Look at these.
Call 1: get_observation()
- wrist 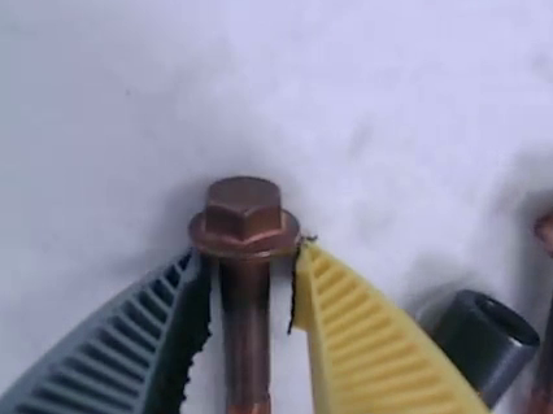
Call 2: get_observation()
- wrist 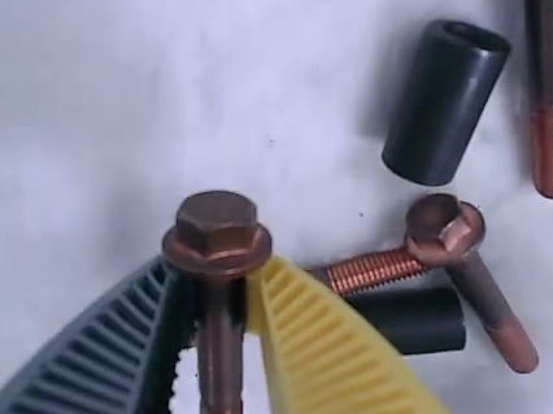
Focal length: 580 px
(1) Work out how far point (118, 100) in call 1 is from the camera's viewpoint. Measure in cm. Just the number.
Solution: 11.8
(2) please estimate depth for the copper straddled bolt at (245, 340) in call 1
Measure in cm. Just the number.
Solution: 12.5
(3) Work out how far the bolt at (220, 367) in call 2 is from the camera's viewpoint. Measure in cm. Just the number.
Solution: 13.4
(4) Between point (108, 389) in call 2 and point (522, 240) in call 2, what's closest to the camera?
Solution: point (108, 389) in call 2
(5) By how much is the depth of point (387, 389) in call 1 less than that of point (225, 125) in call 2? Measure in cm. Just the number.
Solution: 5.8
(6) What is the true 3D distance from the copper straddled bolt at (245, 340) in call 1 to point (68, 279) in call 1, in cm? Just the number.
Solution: 4.2
